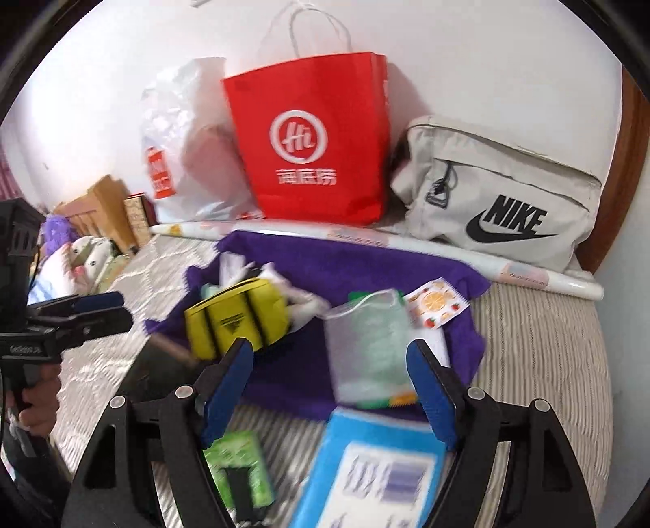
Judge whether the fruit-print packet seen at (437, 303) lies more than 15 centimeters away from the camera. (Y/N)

Y.

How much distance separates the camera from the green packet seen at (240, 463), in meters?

Its depth is about 0.161 meters.

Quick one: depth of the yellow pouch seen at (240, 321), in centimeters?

That's 23.8 centimeters.

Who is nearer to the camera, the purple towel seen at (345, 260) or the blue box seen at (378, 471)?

the blue box

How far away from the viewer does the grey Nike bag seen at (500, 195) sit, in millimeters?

Approximately 254 millimeters.

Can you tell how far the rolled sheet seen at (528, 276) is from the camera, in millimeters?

Looks like 266 millimeters.

